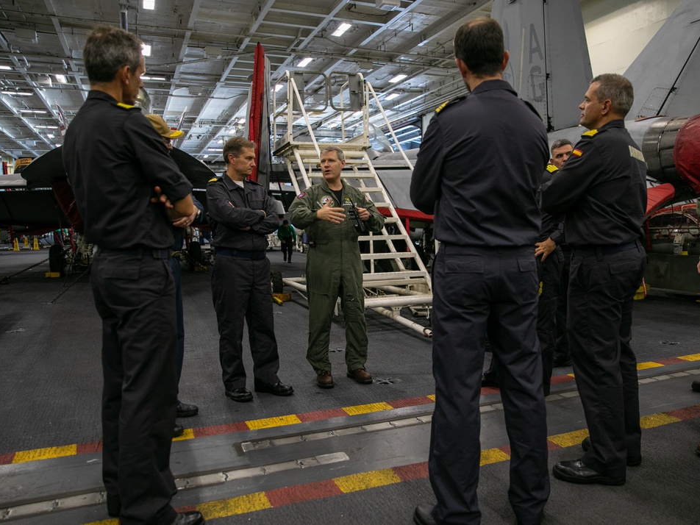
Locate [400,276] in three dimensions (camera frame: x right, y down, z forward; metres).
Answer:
(0.61, 0.16, 5.81)

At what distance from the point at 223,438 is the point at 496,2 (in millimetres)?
7114

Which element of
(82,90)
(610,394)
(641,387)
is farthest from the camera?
(82,90)

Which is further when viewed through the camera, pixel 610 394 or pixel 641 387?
pixel 641 387

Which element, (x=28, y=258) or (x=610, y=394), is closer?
(x=610, y=394)

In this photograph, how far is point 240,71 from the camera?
59.0 feet

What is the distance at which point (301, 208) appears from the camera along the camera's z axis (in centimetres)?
375

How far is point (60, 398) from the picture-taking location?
3546 millimetres

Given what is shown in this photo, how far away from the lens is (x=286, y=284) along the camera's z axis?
28.0 ft

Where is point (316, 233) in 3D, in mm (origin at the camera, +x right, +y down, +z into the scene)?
(-266, -231, 3837)

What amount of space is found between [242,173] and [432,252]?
25.5ft

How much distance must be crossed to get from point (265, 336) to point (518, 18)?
5.86 meters

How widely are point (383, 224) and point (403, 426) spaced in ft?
5.61

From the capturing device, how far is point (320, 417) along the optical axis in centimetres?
317

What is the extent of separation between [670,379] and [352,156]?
4.79m

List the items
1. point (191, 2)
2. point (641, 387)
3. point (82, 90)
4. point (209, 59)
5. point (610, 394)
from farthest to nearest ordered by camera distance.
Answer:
point (82, 90), point (209, 59), point (191, 2), point (641, 387), point (610, 394)

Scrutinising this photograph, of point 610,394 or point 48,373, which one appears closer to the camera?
point 610,394

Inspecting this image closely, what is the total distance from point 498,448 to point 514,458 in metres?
0.85

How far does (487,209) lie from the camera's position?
6.13ft

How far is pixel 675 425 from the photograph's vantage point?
9.89ft

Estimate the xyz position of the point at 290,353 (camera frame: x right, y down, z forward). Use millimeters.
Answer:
(-590, 905, 4812)

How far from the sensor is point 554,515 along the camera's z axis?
6.87 feet

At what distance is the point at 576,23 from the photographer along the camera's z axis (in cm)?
642
